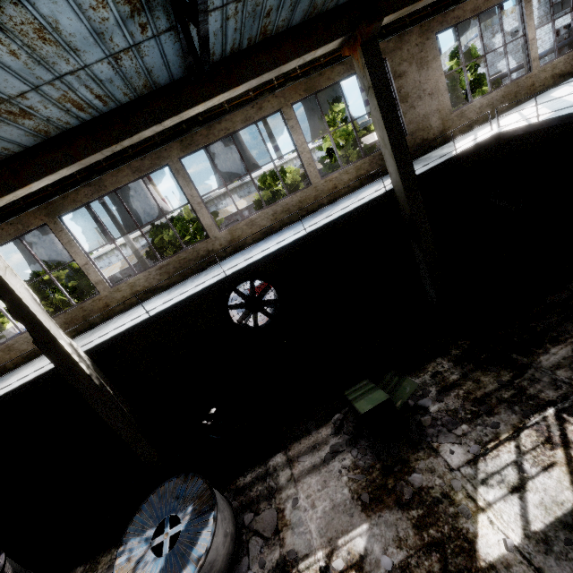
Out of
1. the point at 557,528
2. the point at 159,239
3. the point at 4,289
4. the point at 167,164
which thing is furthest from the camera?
the point at 159,239

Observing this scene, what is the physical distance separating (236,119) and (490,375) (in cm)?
1000

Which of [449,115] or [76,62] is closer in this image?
[76,62]

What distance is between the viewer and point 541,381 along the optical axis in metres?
5.79

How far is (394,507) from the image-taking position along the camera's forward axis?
16.5 ft

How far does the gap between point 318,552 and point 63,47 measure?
10.4 metres

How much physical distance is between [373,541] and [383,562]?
0.33m

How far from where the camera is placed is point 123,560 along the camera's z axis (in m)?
5.23

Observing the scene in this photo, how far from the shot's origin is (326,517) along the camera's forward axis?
5.36 meters

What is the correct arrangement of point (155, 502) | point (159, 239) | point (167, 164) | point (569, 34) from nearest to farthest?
point (155, 502), point (167, 164), point (159, 239), point (569, 34)

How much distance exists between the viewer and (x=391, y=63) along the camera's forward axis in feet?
32.3

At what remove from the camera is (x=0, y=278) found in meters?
6.25

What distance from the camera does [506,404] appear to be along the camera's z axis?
18.7 feet

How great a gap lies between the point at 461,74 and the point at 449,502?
116ft

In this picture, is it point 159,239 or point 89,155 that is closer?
point 89,155

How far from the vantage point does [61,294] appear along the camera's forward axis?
74.3 ft

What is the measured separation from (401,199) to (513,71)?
3599 cm

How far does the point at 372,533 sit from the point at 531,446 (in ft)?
10.2

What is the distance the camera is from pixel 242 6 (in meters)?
6.88

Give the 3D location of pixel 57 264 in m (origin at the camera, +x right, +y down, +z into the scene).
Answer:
(-19.08, -1.83, 23.89)

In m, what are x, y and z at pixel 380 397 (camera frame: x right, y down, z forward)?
(2.00, 2.39, 6.13)

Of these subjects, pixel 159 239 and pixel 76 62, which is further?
pixel 159 239

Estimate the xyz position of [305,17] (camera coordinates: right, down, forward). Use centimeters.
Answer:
(59, -825, 879)
